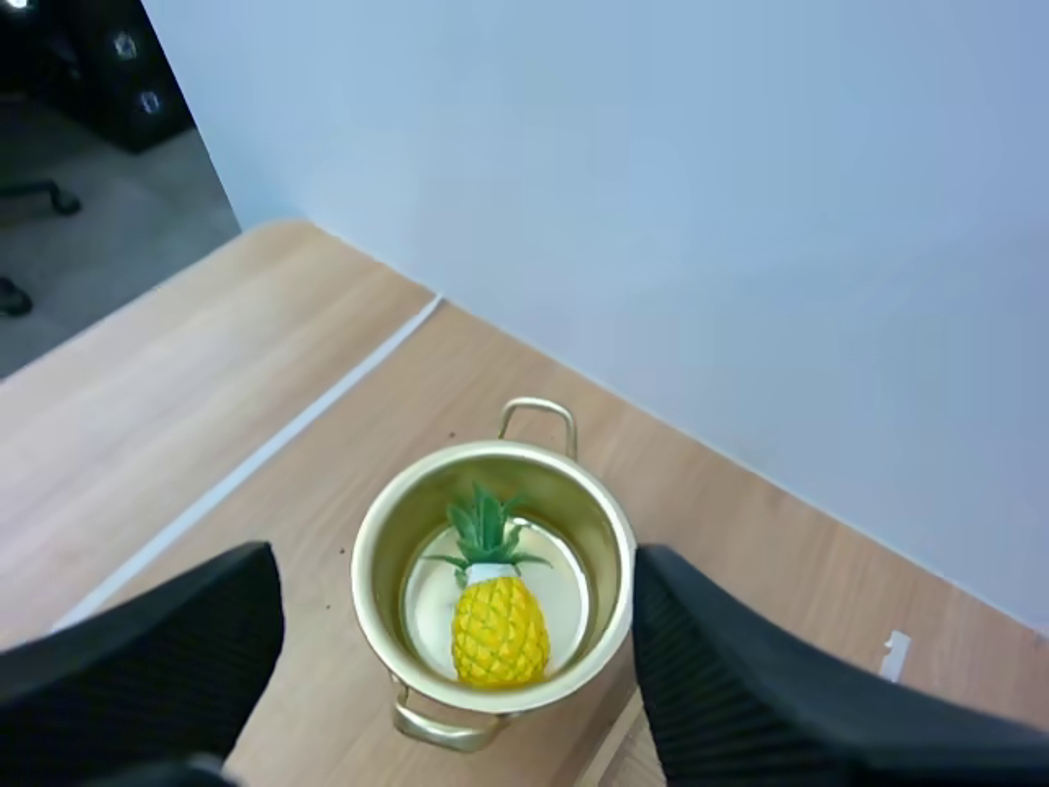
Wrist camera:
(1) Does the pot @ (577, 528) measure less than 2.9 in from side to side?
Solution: no
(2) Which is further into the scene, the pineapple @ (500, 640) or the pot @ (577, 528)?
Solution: the pot
